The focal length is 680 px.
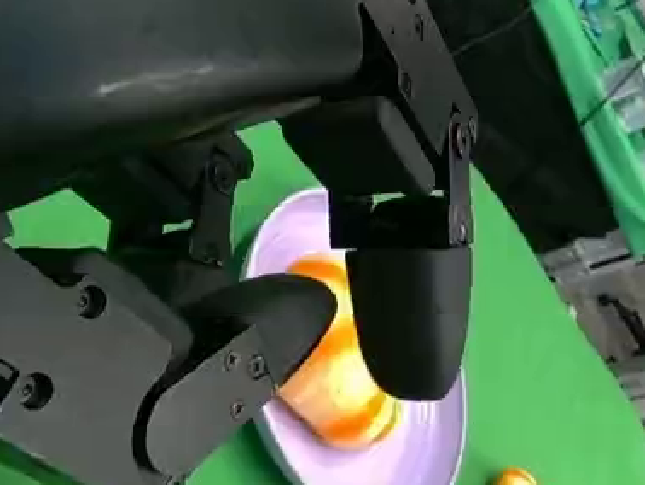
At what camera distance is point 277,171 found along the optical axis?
40.1 cm

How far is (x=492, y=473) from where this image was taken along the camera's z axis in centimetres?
47.9

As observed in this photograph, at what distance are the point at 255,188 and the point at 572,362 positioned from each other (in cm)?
46.4

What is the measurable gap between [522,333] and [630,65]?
0.48 meters

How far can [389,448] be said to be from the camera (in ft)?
1.28

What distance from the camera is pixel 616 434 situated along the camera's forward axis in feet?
2.42

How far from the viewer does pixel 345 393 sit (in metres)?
0.32

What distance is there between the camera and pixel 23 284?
7.8 cm

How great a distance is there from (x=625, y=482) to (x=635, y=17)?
3.127 feet

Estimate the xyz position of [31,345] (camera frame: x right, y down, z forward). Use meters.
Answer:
(-0.033, 0.012, 0.079)

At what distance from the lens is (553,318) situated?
0.69m

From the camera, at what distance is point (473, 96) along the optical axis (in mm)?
924

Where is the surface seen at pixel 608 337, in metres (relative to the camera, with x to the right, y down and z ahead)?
(1.330, 0.443, 3.028)

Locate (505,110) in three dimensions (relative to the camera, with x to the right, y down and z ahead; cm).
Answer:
(25.5, -18.5, 92.3)

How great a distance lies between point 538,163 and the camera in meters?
0.96
